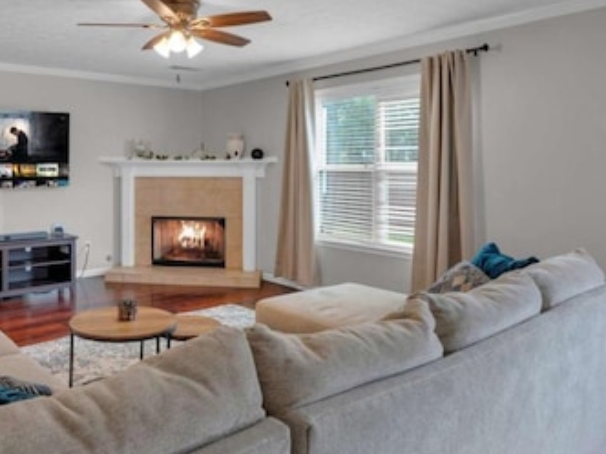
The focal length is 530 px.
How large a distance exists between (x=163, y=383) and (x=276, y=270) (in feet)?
15.7

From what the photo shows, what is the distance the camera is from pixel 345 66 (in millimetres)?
5049

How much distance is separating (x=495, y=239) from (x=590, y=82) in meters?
1.25

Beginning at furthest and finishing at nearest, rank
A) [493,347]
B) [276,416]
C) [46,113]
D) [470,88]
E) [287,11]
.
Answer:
[46,113]
[470,88]
[287,11]
[493,347]
[276,416]

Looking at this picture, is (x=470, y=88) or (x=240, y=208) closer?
(x=470, y=88)

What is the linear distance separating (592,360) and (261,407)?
161 cm

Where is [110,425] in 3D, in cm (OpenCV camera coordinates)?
(-34, 35, 94)

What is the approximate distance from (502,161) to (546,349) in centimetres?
249

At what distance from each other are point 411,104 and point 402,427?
3753mm

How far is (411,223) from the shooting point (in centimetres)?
490

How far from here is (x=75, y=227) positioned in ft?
18.3

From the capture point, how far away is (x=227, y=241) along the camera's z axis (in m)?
5.91

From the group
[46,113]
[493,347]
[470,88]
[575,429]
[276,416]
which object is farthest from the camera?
[46,113]

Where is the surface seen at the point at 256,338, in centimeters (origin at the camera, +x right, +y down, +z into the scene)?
(-12, 26, 130)

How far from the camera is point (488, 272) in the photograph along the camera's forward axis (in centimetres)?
289

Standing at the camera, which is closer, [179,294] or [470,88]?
[470,88]

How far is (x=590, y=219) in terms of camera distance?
393 centimetres

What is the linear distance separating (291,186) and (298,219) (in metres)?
0.34

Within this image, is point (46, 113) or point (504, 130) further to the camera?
point (46, 113)

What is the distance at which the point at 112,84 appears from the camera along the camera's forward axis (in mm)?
5734

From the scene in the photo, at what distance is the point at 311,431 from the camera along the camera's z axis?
122 centimetres

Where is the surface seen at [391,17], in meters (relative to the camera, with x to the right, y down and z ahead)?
(0.62, -1.53, 3.93)

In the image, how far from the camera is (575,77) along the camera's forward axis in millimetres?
3874
